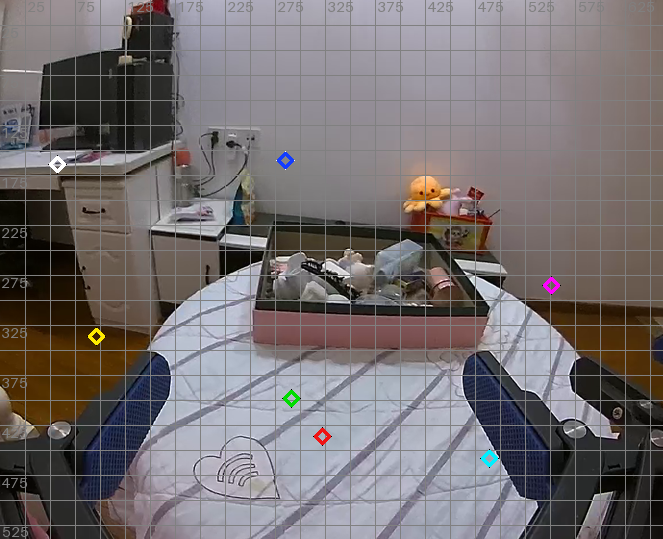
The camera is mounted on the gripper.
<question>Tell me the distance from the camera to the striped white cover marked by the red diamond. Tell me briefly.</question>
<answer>Close to 11.4 in.</answer>
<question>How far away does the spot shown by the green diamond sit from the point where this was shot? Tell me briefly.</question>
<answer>12.8 in, roughly.</answer>
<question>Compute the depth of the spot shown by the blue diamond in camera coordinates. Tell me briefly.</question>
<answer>Depth: 60.5 in.</answer>
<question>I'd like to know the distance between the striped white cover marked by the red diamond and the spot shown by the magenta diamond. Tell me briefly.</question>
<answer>Looks like 79.2 in.</answer>
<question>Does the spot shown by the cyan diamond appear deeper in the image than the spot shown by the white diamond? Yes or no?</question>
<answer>no</answer>
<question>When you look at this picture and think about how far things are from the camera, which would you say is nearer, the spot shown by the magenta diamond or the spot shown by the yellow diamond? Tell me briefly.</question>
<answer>The spot shown by the yellow diamond.</answer>
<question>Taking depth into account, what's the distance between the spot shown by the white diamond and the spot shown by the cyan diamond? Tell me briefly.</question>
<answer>I'd say 60.4 in.</answer>
